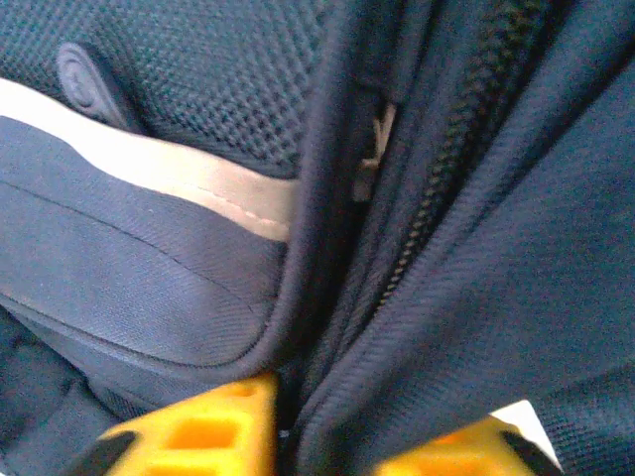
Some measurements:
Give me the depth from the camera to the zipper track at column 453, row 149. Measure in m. The zipper track at column 453, row 149 sits about 0.066 m away.
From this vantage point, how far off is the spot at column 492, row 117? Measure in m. 0.065 m, roughly.
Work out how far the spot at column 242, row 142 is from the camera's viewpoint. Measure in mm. Maybe 79 mm.
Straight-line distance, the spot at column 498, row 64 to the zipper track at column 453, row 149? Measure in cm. 1.4 cm or so.
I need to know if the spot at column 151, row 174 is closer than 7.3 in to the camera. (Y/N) Y
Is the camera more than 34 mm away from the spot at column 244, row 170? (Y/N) Y
